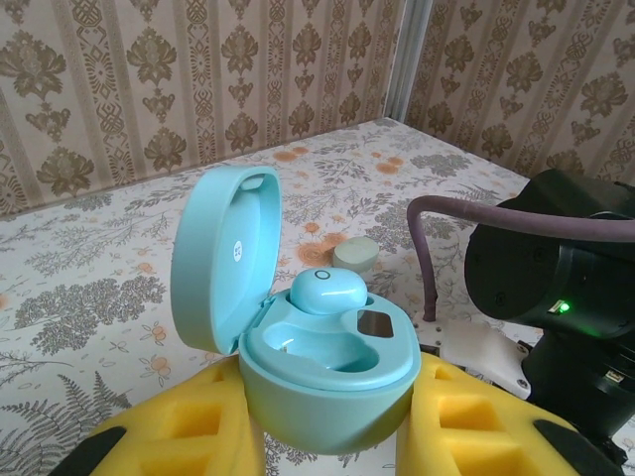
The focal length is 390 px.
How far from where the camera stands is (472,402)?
0.238 feet

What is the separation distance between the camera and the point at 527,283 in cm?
16.2

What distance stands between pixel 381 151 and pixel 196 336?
704 millimetres

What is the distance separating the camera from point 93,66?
1.593 ft

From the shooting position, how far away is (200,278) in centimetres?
7.5

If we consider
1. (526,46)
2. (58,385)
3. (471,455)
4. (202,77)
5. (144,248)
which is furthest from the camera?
(526,46)

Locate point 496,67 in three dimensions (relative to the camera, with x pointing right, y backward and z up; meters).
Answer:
(0.345, -0.753, 0.336)

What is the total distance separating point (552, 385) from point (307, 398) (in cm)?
20.5

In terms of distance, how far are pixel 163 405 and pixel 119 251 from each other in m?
0.424

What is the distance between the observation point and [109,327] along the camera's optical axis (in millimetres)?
360

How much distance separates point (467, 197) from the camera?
63.6cm

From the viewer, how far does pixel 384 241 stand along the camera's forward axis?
51.4 cm

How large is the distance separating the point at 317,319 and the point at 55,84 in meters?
0.537

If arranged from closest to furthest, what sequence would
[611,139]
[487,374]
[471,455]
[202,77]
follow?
[471,455], [487,374], [202,77], [611,139]

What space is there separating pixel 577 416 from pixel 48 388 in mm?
374

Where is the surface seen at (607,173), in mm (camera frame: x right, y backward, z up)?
(508, -677, 116)

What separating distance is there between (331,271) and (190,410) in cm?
4.9

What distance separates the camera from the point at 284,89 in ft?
2.327

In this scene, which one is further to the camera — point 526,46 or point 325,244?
point 526,46

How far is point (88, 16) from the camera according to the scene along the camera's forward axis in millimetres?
457

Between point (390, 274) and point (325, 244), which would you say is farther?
point (325, 244)

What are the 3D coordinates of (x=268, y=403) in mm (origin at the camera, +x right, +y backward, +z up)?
(-10, -75, -32)

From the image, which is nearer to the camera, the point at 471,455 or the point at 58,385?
the point at 471,455
